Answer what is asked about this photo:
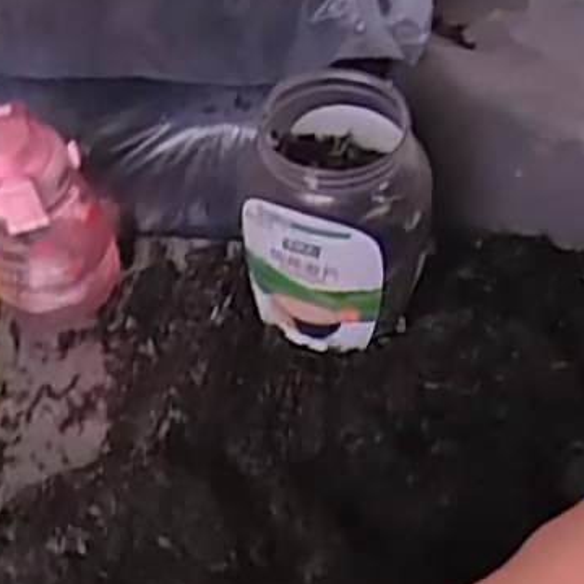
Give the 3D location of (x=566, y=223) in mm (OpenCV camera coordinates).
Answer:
(234, -58, 846)

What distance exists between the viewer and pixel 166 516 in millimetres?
701

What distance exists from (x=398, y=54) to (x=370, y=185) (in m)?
0.149

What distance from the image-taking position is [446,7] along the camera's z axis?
0.816m

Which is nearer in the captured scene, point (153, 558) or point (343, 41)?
point (153, 558)

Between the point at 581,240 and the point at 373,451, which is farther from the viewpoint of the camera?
the point at 581,240

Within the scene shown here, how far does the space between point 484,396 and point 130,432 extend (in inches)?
11.19

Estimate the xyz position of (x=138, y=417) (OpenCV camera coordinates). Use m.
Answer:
(-0.126, 0.103, 0.814)

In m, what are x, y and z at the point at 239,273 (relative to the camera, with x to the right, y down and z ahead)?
(-0.046, -0.016, 0.870)

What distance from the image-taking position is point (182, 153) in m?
0.864

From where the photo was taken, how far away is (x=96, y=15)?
0.789m

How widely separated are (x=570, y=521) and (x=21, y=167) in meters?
0.487

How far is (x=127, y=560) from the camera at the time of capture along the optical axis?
26.98 inches

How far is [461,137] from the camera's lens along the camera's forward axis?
0.821 metres

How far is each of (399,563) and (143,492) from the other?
7.61 inches

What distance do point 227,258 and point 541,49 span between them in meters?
0.317

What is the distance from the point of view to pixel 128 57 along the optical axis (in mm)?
826

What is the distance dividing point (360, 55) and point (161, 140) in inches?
7.60

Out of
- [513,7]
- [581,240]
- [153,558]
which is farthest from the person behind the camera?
[581,240]

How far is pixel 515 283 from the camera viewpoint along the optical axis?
2.786 ft

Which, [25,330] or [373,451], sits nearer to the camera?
[373,451]

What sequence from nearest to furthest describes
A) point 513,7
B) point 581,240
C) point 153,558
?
point 153,558, point 513,7, point 581,240

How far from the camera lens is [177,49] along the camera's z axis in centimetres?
81.7
